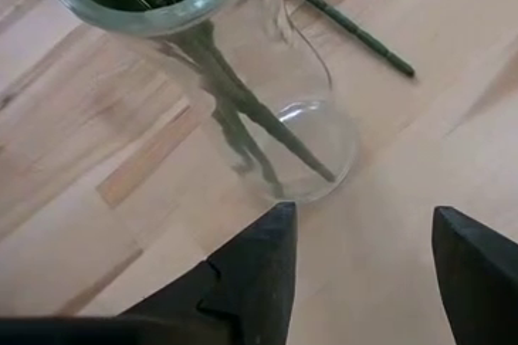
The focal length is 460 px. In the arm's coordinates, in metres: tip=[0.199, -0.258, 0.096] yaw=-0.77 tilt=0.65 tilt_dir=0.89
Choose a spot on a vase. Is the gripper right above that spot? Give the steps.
Vase: at (295, 156)
Spot straight below the gripper: (369, 258)
Gap right in the image ≈ -0.034 m
Gap up in the image ≈ 0.048 m
Image right, in the arm's axes = (cos(yaw), sin(yaw)) = (cos(-0.77), sin(-0.77)) = (0.718, -0.696)
Image up, in the arm's axes = (-sin(yaw), cos(yaw)) = (0.696, 0.718)
Move = gap right · image right + gap up · image up = -0.034 · (0.718, -0.696) + 0.048 · (0.696, 0.718) = (0.009, 0.058) m
Goal = tip + move = (0.199, -0.258) + (0.009, 0.058) = (0.208, -0.200) m
Distance to move = √(0.009² + 0.058²) = 0.059 m
Lined up (within 0.02 m)? 0.059 ≥ 0.02, so no
